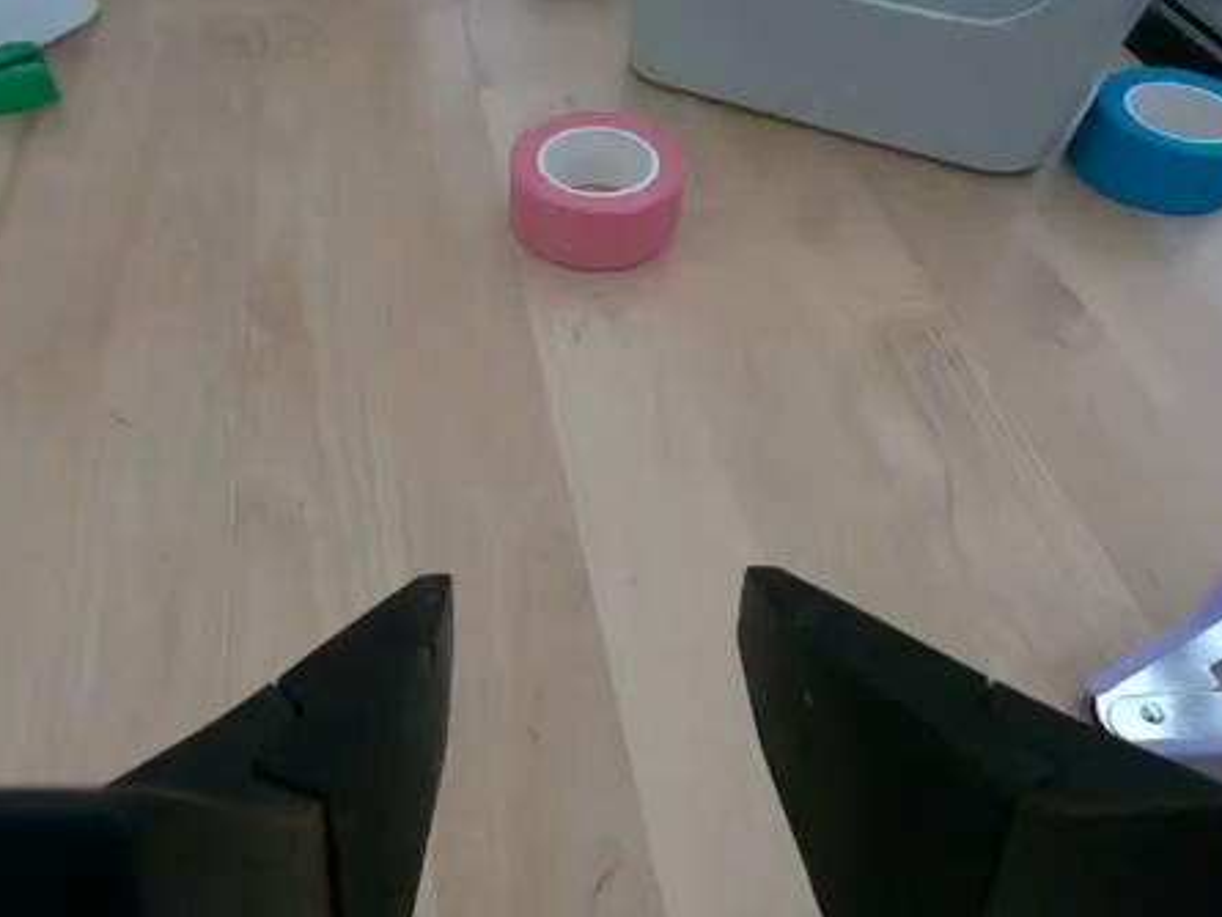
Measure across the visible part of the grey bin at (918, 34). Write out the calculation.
True size ~ 18.0 cm
Opposite edges: (630, 63), (1108, 63)
Size in pixels = 1108 - 630 = 478 px
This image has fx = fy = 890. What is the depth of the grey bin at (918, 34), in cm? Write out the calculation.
Distance = focal length * true size / size in pixels = 890 * 18.0 / 478 = 33.5 cm
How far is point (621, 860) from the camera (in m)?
0.19
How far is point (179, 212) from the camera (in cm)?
33.4
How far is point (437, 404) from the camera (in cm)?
27.4
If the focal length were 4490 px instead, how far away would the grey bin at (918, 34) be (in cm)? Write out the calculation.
Distance = focal length * true size / size in pixels = 4490 * 18.0 / 478 = 169.1 cm
